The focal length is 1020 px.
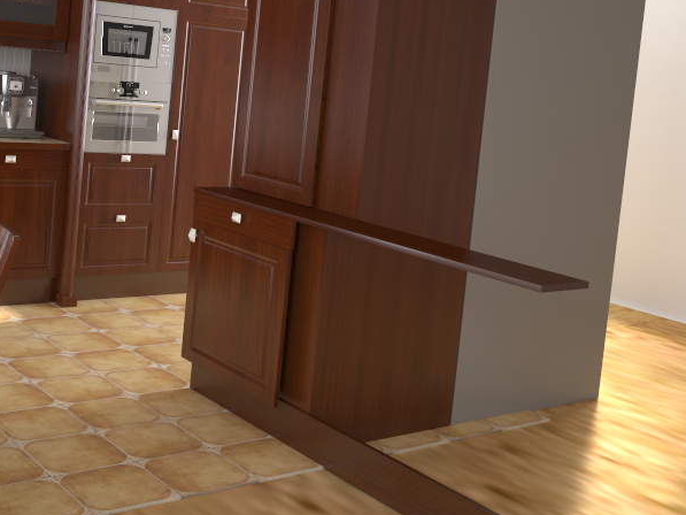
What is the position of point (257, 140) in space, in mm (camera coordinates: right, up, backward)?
(-323, 442, -3828)

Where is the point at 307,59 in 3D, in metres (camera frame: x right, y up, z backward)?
(-0.13, 0.71, -3.58)

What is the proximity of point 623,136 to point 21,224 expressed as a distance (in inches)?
111

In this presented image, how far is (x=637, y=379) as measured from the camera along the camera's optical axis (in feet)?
16.1

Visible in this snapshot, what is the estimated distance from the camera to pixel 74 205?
16.3ft

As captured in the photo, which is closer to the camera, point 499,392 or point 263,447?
point 263,447

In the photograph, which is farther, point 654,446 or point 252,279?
point 654,446

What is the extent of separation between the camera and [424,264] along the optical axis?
370cm

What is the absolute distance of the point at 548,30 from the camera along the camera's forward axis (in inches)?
153

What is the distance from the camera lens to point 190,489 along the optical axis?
3.13 m

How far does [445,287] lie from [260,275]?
0.70 metres

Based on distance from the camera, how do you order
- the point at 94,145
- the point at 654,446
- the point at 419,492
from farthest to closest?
the point at 94,145
the point at 654,446
the point at 419,492

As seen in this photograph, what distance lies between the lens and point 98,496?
301 cm

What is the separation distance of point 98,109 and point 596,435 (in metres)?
2.79

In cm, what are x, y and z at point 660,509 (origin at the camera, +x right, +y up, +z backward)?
(101, -80, -342)

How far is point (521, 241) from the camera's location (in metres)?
4.02

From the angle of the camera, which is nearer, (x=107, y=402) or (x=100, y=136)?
(x=107, y=402)

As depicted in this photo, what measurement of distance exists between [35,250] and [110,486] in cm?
218

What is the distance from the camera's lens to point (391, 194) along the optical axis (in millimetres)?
3522

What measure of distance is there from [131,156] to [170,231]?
486 millimetres

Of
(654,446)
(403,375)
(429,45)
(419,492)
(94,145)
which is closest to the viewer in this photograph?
(419,492)

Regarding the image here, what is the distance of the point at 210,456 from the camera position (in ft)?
11.1

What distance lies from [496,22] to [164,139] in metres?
2.22
